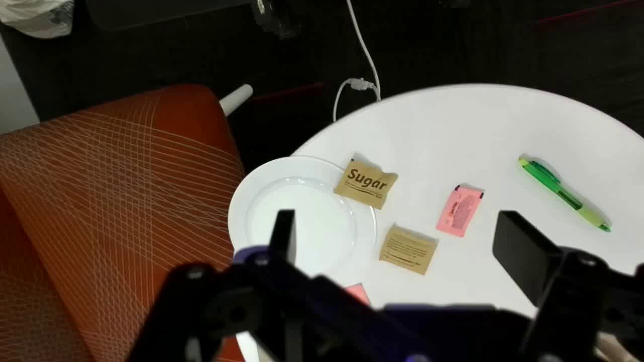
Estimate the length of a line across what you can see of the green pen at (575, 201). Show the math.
Real size ≈ 13.7 cm
Edge pixels: (521, 157), (610, 229)
Size in the image = √((610 − 521)² + (229 − 157)²) = 114 px
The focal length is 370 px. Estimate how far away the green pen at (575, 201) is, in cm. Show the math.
Distance from the camera = focal length × real size ÷ size in the image = 370 × 13.7 ÷ 114 = 44.5 cm
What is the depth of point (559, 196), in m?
0.422
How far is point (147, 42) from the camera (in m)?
1.127
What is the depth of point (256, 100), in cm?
114.4
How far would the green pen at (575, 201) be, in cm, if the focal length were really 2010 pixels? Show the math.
Distance from the camera = focal length × real size ÷ size in the image = 2010 × 13.7 ÷ 114 = 241.6 cm
